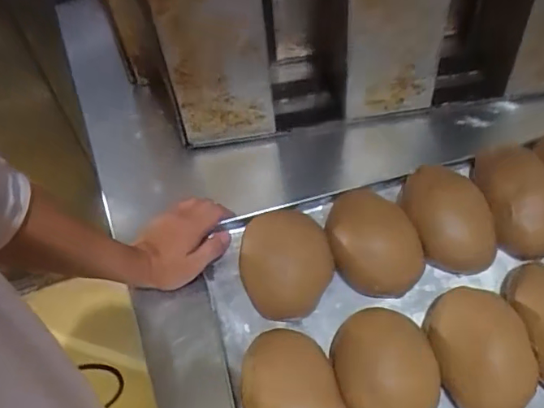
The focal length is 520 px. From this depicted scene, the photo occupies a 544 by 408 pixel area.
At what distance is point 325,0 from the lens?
0.702m

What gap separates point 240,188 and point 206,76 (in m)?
0.210

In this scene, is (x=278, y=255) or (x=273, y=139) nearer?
(x=278, y=255)

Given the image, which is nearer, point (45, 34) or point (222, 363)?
point (222, 363)

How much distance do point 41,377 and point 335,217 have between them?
1.308ft

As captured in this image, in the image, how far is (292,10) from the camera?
0.788m

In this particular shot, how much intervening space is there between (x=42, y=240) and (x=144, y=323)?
0.184 m

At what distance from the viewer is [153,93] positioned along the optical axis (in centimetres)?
84.4

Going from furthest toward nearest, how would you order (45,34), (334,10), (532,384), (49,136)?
(49,136) → (45,34) → (334,10) → (532,384)

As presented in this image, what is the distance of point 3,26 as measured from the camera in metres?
1.094

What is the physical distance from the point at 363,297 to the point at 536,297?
0.589ft

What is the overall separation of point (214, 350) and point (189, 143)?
30.5cm

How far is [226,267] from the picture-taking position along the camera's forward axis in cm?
63.4

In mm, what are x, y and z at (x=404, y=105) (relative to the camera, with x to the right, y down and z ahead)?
(188, -140, 741)

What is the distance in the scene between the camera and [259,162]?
77.3 cm

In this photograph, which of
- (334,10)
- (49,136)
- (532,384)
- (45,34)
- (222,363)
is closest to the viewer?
(532,384)

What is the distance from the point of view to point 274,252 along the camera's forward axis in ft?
1.959

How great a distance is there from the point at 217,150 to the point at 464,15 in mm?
439

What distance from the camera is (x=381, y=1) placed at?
600 millimetres

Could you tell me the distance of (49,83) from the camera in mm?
1169

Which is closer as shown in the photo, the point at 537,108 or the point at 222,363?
the point at 222,363

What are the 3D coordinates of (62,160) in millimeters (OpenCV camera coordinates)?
(-510, -106, 1272)

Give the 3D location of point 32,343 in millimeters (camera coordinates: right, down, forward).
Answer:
(-126, 73, 273)
